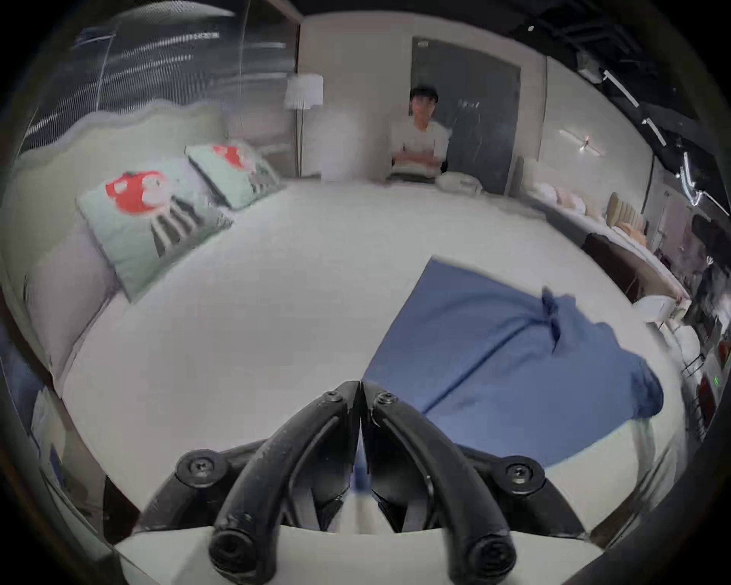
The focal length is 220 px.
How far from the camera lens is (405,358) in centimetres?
24.1

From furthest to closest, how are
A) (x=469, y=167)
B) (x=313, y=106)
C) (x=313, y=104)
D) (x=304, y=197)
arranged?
(x=469, y=167), (x=313, y=106), (x=313, y=104), (x=304, y=197)

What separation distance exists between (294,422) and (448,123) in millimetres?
2982

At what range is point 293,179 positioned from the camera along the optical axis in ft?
3.698

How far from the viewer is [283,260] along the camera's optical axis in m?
0.406

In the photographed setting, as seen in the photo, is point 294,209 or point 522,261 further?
point 294,209

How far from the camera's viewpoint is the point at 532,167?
193.4cm

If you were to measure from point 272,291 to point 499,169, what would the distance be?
3147 mm

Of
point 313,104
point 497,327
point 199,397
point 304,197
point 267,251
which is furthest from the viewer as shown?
point 313,104

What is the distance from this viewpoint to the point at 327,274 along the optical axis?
0.369 m

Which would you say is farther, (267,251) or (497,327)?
(267,251)

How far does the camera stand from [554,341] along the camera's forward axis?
0.246 m

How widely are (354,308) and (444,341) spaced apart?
132 mm

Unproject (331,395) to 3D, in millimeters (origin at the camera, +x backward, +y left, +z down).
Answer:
(-89, 16, 46)

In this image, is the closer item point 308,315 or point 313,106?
point 308,315

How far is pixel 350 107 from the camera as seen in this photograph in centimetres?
189.1

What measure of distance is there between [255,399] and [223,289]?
22.4 cm

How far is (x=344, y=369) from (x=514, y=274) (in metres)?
0.405

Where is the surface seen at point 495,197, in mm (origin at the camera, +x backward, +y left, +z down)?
(-1021, -742, -542)

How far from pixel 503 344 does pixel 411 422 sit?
0.821 ft

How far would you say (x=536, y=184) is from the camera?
6.468 ft

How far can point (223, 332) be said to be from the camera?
25.9 cm

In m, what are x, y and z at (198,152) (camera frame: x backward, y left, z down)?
(-0.576, 0.678, -0.564)
